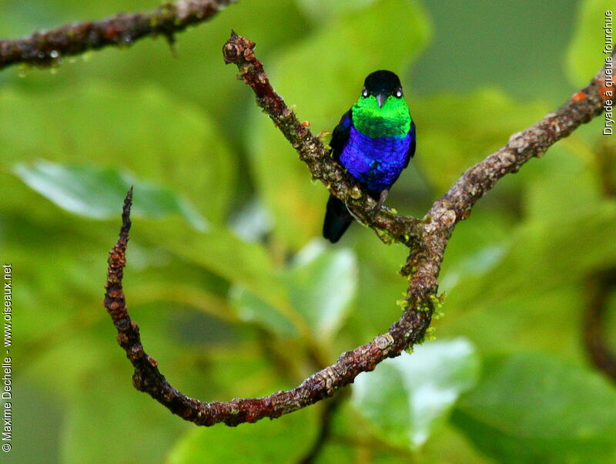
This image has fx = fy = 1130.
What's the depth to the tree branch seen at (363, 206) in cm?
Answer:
46 centimetres
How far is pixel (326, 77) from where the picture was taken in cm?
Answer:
70 centimetres
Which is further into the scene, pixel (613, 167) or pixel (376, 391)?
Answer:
pixel (613, 167)
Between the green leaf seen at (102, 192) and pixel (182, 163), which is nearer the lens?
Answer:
the green leaf seen at (102, 192)
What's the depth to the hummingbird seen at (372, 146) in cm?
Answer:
53 centimetres
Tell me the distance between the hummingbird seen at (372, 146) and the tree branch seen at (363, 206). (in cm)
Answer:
8 centimetres
